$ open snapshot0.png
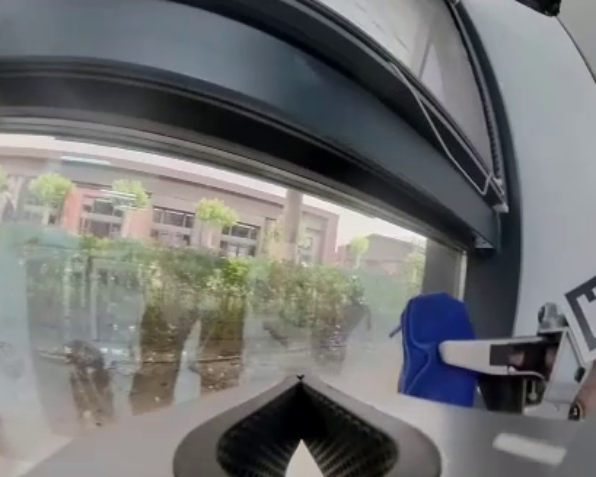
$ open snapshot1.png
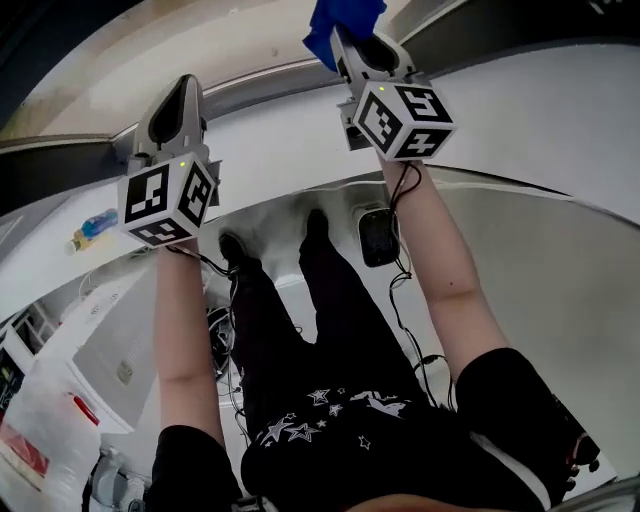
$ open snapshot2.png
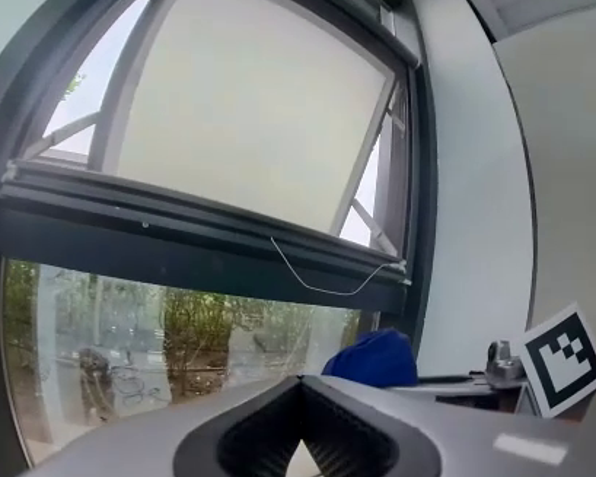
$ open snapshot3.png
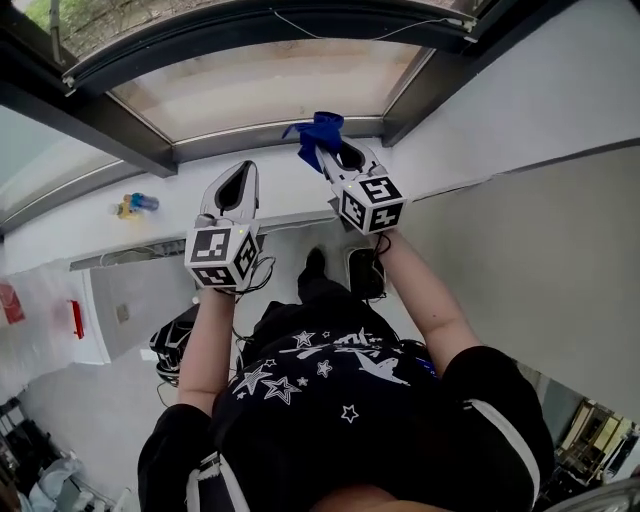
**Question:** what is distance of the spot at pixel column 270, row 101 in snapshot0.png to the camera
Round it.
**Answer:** About 13 cm.

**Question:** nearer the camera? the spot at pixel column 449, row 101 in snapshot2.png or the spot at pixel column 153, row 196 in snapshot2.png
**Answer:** The spot at pixel column 153, row 196 in snapshot2.png.

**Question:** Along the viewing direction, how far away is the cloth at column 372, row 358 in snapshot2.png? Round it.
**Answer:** About 18 cm.

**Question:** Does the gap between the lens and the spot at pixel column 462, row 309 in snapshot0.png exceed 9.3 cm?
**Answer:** Yes.

